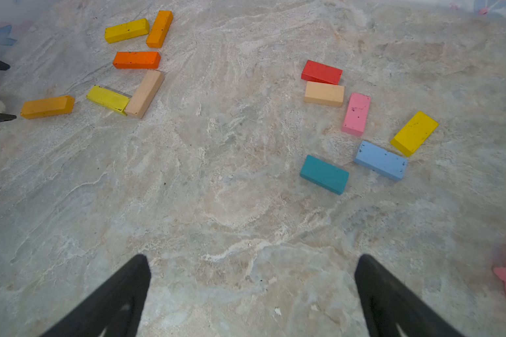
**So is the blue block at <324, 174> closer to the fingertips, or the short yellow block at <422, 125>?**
The blue block

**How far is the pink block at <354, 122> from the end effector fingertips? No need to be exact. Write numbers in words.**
Twenty-nine centimetres

